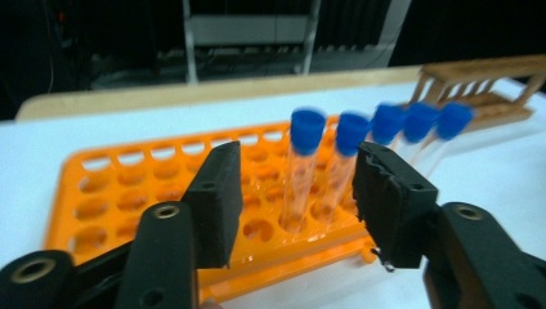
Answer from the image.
### How far is the rack at (x=97, y=193) from me, looking through this camera?
Its depth is about 17.6 centimeters.

### At what distance from the camera does pixel (x=66, y=106) appear?
I'd say 36.6 centimeters.

### Let me know the depth of pixel (x=441, y=193).
27.7 centimeters.

